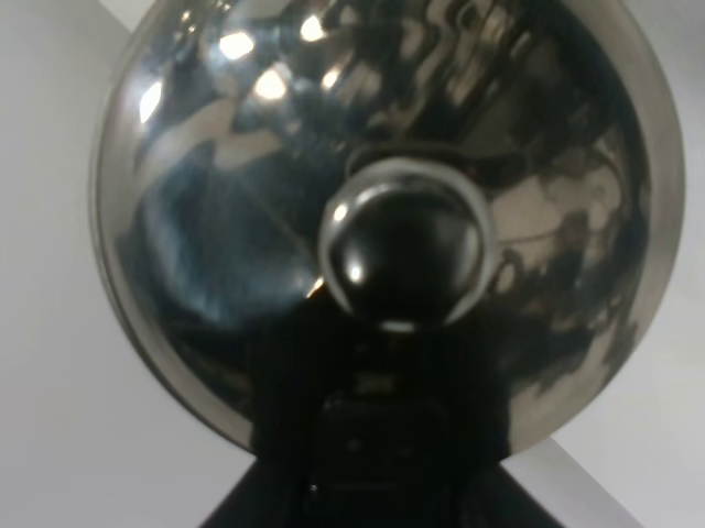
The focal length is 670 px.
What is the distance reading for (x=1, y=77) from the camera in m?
0.35
